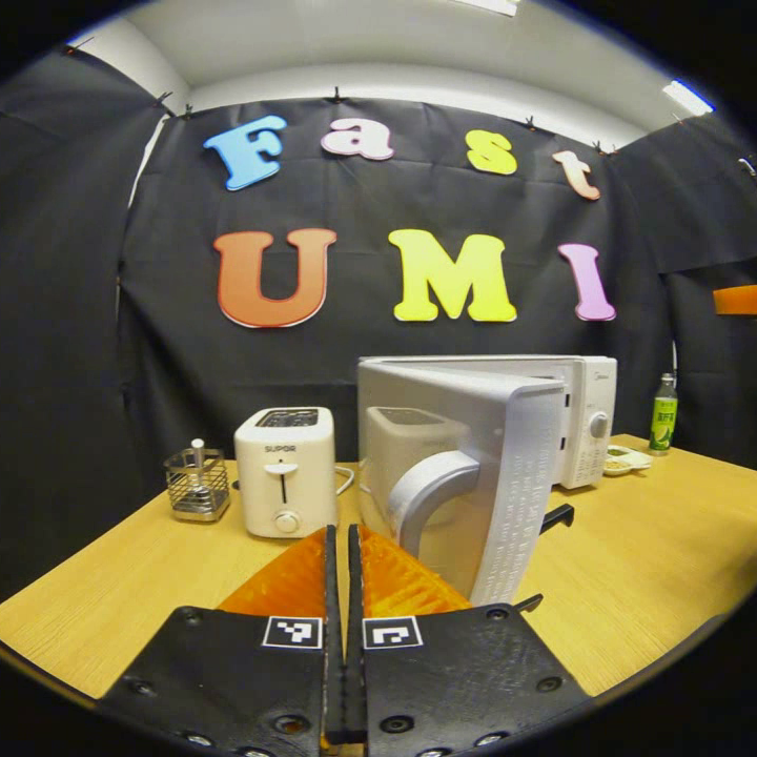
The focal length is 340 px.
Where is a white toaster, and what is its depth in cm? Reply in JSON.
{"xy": [286, 434], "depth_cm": 37.2}
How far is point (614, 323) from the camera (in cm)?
80.5
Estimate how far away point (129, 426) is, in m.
0.697
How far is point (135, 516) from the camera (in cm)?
38.2
